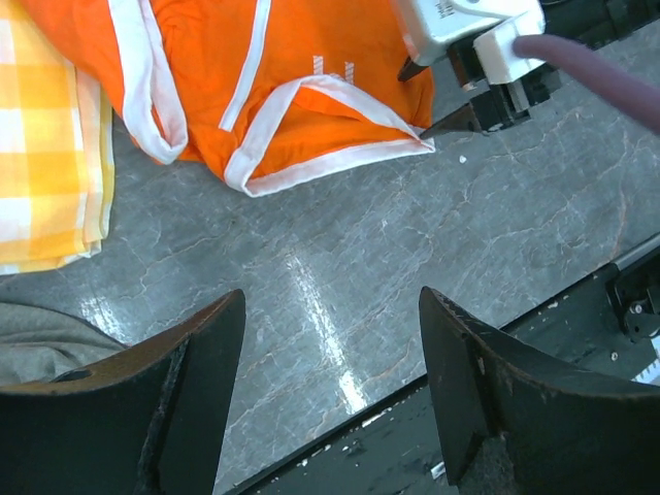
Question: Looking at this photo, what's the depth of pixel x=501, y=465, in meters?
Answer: 0.077

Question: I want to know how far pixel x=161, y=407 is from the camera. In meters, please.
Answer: 0.079

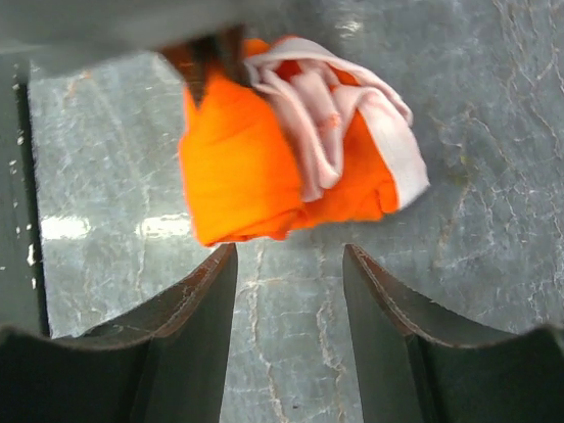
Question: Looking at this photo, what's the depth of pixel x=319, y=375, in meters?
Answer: 0.234

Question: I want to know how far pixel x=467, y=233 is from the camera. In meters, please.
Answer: 0.208

